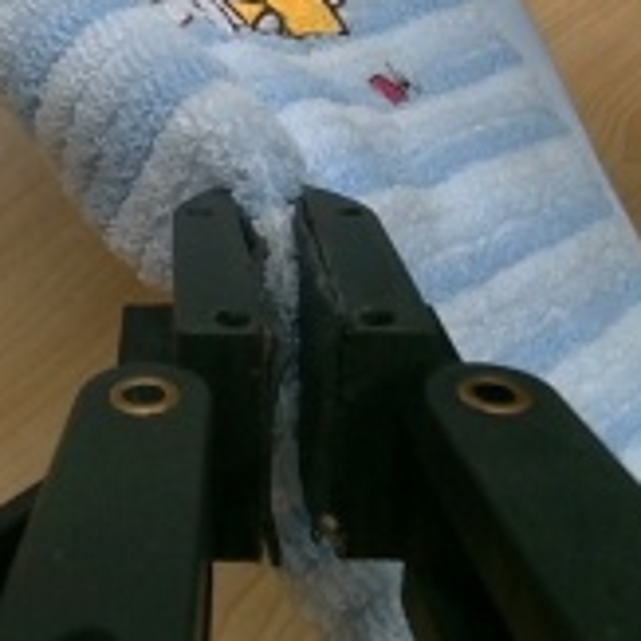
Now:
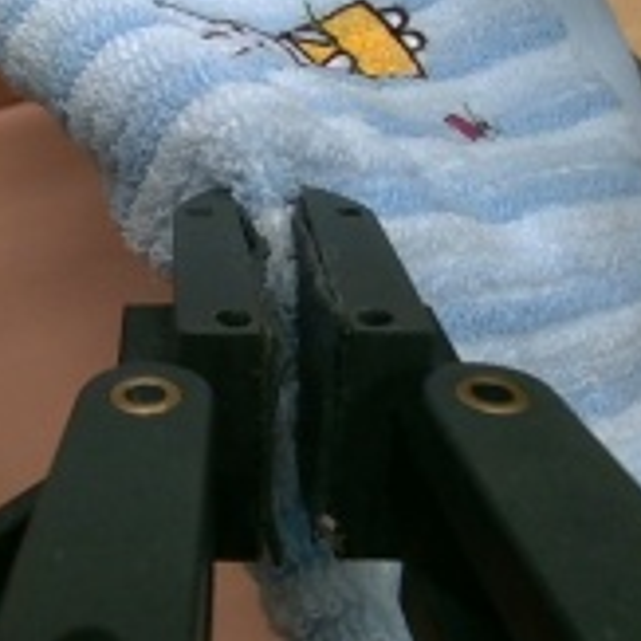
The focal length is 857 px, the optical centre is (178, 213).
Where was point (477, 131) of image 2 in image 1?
moved
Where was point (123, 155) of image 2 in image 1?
moved
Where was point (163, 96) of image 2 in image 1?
moved
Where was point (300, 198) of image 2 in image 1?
moved
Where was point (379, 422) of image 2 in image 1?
on the gripper
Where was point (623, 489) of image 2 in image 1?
on the gripper
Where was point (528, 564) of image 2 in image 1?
on the gripper
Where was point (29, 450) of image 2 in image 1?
out of view
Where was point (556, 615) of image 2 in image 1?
on the gripper
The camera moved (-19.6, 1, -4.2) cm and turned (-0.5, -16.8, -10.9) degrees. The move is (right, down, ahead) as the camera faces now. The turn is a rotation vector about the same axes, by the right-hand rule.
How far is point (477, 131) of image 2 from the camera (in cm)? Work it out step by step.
Same point in image 1: it moved, so can't triangulate
Depth by eye ≈ 16.7 cm
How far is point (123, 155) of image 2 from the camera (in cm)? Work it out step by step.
Same point in image 1: it moved, so can't triangulate
Depth by eye ≈ 12.9 cm
